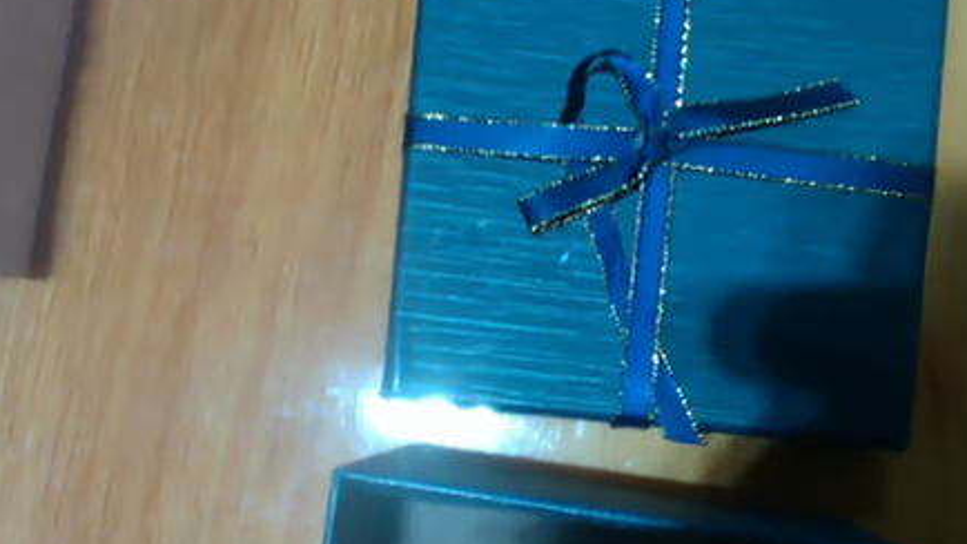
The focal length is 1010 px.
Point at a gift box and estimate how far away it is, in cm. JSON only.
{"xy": [702, 302], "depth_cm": 28.6}
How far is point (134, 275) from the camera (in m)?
0.323
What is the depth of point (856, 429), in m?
0.285
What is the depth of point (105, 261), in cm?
32.3
